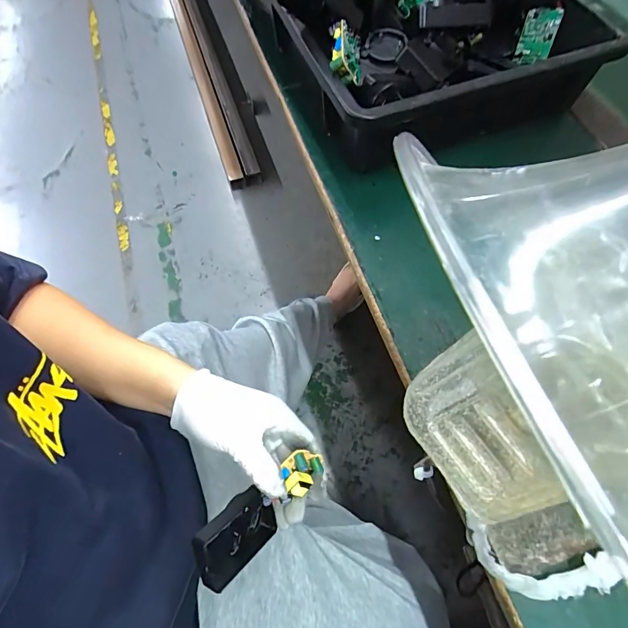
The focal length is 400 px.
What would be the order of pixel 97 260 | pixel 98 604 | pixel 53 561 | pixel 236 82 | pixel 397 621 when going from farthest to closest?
1. pixel 236 82
2. pixel 97 260
3. pixel 397 621
4. pixel 98 604
5. pixel 53 561

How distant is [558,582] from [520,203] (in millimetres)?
247

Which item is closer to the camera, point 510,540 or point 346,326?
point 510,540

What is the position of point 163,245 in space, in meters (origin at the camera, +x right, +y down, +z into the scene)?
(-0.463, -0.210, 1.223)

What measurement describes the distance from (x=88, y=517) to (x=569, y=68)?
54.3cm

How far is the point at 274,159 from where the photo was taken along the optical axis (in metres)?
1.354

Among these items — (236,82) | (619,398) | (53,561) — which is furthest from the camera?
(236,82)

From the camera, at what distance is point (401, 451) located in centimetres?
94.6

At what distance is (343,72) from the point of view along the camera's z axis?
13.67 inches

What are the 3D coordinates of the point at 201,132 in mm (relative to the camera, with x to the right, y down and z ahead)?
(-409, -661, 1446)

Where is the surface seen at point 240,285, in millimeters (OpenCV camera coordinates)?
(-215, -85, 1160)

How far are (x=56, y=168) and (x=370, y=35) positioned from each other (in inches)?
56.70

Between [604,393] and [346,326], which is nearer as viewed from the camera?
[604,393]

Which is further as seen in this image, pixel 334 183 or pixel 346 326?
pixel 346 326

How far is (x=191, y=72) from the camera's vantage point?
1577 millimetres

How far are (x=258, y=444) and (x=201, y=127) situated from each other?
4.732ft

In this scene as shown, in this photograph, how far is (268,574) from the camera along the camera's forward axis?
421mm

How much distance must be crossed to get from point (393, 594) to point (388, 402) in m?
0.544

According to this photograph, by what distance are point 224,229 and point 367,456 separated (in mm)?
790

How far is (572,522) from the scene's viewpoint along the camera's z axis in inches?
10.07

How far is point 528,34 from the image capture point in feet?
1.378

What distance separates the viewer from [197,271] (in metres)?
1.204

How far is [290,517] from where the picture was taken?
32.1 centimetres
